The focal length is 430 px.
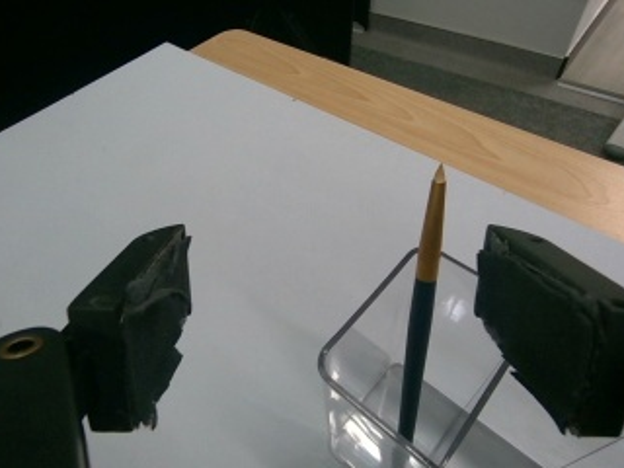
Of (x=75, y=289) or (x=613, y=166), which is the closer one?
(x=75, y=289)

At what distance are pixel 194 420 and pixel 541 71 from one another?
1.670 meters

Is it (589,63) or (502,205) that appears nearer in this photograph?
(502,205)

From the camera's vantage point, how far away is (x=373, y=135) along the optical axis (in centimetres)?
35.2

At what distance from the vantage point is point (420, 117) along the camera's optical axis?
0.398 m

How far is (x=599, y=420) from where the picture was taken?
7.3cm

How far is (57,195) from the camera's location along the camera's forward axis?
1.075ft

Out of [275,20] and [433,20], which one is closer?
[275,20]

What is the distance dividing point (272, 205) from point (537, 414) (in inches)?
7.94

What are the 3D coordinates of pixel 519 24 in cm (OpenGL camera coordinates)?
(69.9, 70.8, -145.1)

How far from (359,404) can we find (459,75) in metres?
1.643

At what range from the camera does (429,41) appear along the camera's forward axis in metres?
1.666

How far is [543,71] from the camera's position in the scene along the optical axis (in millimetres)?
1489

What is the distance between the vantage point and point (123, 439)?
0.694 ft

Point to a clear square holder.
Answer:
(369, 390)

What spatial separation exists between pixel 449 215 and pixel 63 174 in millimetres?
307

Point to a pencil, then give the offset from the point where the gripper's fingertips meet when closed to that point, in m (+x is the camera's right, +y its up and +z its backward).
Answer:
(424,293), offset (0.035, -0.014, -0.037)

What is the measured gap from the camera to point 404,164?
1.077ft

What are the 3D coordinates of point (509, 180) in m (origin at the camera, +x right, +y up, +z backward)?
(0.155, 0.042, -0.339)
